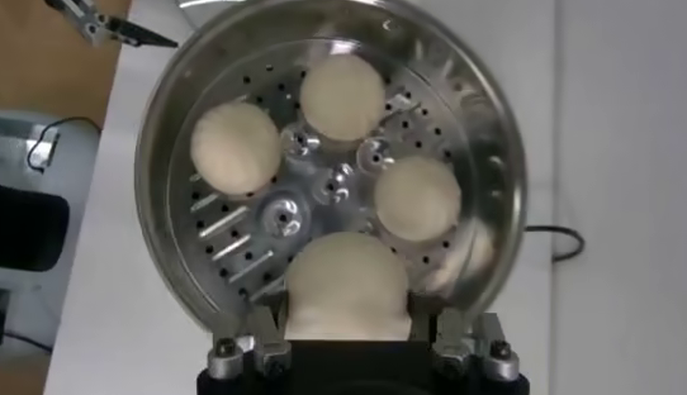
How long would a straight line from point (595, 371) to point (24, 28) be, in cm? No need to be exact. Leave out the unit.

161

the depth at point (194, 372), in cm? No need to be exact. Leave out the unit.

46

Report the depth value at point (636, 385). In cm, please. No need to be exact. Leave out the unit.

53

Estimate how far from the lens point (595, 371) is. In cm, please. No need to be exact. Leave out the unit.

53

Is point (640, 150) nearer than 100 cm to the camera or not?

Yes

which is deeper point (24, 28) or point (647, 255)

point (24, 28)

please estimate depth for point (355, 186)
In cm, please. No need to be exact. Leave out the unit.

38

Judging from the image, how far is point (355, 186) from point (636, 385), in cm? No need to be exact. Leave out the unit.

46

